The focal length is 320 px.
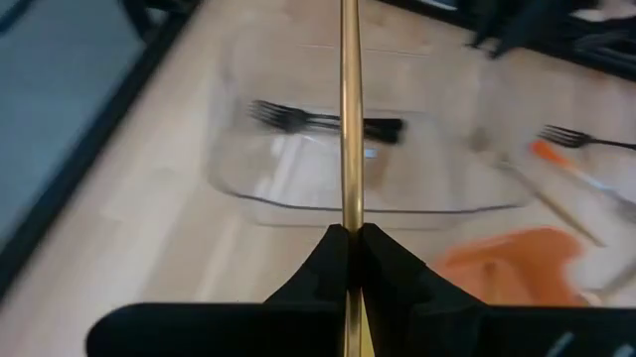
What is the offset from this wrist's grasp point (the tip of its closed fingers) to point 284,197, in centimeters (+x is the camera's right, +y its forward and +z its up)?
(-4.7, 22.1, 0.3)

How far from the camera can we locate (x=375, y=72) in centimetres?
40.5

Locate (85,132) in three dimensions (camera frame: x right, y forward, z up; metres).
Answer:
(-0.234, 0.317, 0.050)

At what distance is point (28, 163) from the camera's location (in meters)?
1.171

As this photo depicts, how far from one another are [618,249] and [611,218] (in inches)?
1.40

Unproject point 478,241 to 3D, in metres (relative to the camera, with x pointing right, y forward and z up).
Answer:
(0.167, 0.340, -0.063)

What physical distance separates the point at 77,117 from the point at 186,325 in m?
1.633

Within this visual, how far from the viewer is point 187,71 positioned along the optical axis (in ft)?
1.214

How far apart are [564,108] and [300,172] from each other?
14.32 inches

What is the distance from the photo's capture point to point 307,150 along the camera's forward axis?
354 millimetres

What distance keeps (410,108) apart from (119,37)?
1608 mm

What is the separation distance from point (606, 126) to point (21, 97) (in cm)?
184.6

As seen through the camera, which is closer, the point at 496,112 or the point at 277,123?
the point at 277,123

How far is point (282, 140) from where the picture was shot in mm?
355

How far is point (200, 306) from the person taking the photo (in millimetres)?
35

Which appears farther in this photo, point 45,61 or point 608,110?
point 45,61

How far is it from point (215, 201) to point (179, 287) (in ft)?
0.277

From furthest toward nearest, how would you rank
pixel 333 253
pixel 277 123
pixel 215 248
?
pixel 277 123 > pixel 215 248 > pixel 333 253

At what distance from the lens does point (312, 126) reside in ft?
1.200

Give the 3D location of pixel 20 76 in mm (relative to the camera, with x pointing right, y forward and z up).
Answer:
(-1257, 1334, 441)

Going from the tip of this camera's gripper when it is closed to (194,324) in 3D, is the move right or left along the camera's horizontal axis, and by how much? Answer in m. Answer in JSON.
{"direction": "left", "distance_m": 0.024}

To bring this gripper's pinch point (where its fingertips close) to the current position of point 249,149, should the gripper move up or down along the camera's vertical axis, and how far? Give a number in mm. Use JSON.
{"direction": "up", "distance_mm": 54}

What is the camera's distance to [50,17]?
1460 mm

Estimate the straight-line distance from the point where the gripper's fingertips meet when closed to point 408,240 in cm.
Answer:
23.9

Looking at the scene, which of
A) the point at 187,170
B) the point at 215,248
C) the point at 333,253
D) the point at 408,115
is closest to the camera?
the point at 333,253

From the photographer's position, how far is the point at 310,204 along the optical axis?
331 mm
